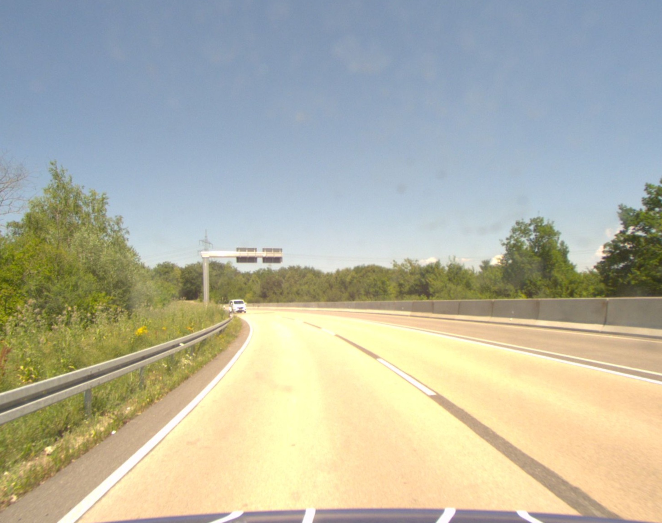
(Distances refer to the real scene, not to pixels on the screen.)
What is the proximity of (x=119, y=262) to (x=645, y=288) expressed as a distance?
1158 inches

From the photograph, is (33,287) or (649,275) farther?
(649,275)

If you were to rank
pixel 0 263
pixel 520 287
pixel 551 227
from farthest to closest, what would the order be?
pixel 551 227 > pixel 520 287 > pixel 0 263

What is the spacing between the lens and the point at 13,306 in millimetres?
17544

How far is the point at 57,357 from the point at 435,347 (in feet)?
32.8

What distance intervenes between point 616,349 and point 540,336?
11.8 ft

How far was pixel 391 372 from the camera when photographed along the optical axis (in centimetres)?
900

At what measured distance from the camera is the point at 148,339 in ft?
42.5

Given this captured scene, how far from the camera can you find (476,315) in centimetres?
2241

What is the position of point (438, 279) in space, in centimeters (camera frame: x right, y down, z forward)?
(1179, 214, 4638)

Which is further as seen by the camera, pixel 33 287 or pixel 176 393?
pixel 33 287

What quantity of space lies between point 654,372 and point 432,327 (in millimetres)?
12647

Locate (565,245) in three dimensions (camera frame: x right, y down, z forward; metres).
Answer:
(19.47, -1.16, 35.79)

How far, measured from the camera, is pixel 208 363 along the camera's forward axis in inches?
439

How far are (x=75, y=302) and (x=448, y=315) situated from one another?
20.5 m

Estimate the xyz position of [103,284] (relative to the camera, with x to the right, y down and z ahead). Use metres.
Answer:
(-13.08, 1.34, 22.95)

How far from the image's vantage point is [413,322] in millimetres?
24498

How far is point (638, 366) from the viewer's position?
851 centimetres

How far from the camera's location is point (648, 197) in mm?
24958

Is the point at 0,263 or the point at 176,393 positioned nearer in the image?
the point at 176,393

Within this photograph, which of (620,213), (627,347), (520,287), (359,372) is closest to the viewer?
(359,372)

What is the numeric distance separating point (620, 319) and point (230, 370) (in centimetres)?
1215

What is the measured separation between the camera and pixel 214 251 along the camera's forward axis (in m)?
51.3
